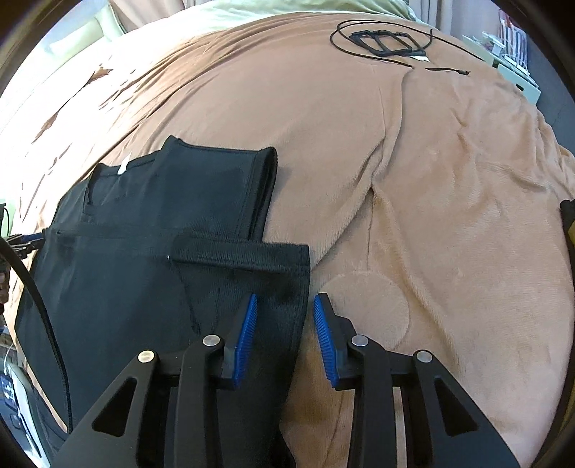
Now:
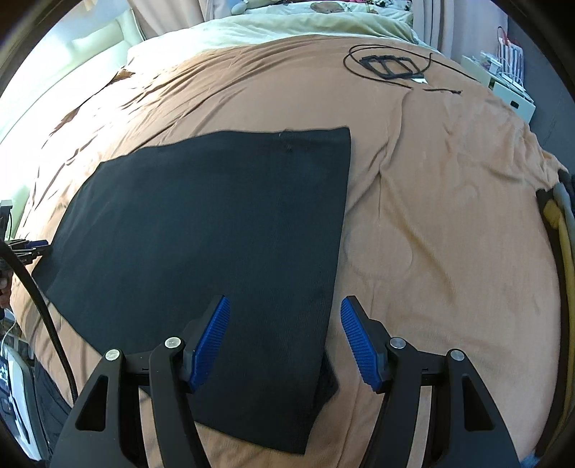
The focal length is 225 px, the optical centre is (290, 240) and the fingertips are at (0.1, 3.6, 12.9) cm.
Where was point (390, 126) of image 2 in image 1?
[388, 114]
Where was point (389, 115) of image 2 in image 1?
[385, 100]
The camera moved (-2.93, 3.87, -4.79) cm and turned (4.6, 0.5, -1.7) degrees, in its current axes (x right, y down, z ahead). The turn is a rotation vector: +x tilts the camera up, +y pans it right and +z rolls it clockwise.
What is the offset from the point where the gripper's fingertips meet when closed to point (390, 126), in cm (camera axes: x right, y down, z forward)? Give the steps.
Same point in image 1: (388, 114)
Lens distortion: too large to triangulate
Depth by eye ≈ 23.4 cm
Right of the camera ≈ 12.5 cm
Down from the camera ≈ -14.2 cm
From the fingertips = (right, down, depth) - fingertips = (12.5, -14.2, 23.4) - (0.1, 3.6, 12.9) = (12.4, -17.8, 10.5) cm
Between the fingers? no
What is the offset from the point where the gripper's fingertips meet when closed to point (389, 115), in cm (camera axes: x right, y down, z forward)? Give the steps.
Same point in image 1: (385, 100)
Lens distortion: too large to triangulate
Depth by eye ≈ 24.4 cm
Right of the camera ≈ 13.1 cm
Down from the camera ≈ -16.5 cm
From the fingertips = (right, down, depth) - fingertips = (13.1, -16.5, 24.4) - (0.1, 3.6, 12.9) = (13.0, -20.1, 11.5) cm
Between the fingers? no
